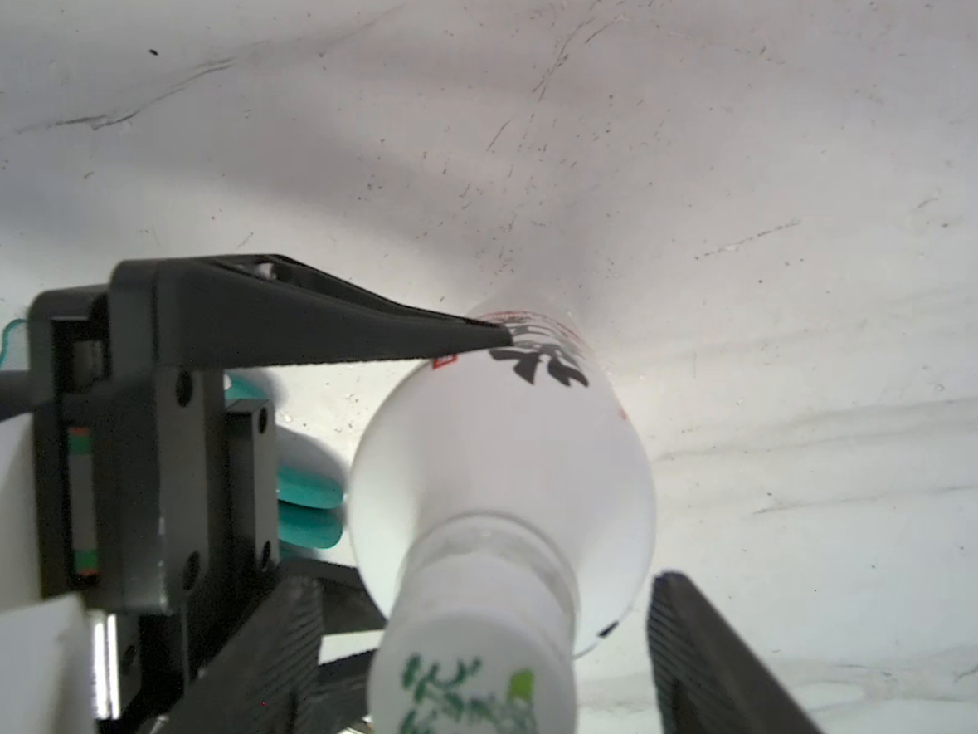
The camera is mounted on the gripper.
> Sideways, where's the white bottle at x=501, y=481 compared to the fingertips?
0.4 centimetres to the right
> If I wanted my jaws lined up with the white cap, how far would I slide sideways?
0.1 centimetres to the left
